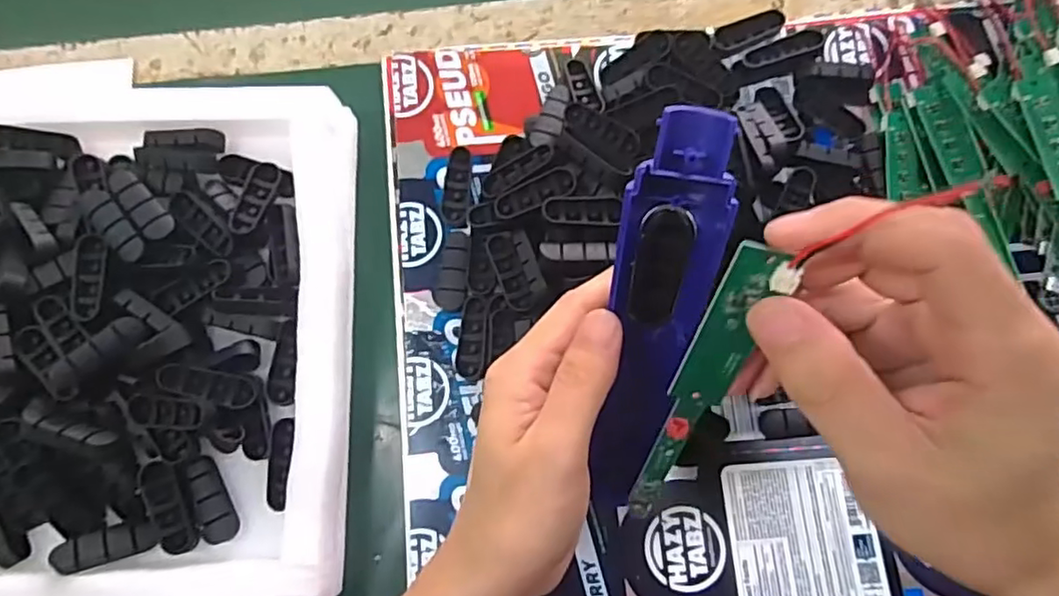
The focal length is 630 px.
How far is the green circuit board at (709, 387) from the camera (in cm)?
22.5
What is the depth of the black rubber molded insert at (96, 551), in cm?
31.7
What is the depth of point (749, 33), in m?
0.391
